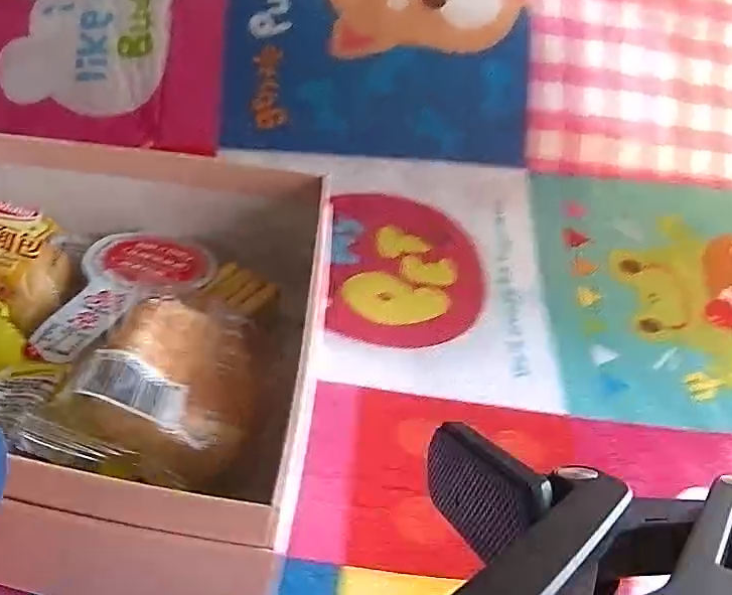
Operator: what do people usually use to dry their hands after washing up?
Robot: a towel
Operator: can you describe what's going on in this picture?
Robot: an open box with packaged food in it sits on a bright, colorful surface covered in cartoon animals and lettering. part of a black and silver gripper reaches in from the bottom right.
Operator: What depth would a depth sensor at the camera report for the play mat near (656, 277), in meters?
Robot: 0.429
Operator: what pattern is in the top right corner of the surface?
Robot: pink and white checks
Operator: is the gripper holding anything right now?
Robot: no, nothing that can be seen
